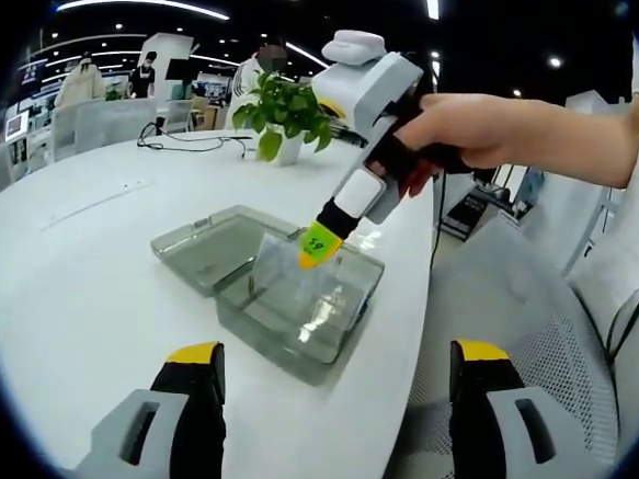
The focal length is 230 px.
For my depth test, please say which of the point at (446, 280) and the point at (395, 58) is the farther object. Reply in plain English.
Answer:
The point at (446, 280), by depth.
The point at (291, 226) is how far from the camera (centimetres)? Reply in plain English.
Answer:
It's roughly 31.1 cm from the lens.
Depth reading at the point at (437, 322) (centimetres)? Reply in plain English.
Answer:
I'd estimate 26.7 cm.
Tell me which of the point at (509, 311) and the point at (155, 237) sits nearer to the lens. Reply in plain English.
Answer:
The point at (509, 311), by the look of it.
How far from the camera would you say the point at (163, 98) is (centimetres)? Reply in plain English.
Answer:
238.7 cm or so.
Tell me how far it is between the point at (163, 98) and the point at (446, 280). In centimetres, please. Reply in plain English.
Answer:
I'd say 396.4 cm.
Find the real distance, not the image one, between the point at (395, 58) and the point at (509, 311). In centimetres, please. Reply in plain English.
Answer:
~27.2 cm
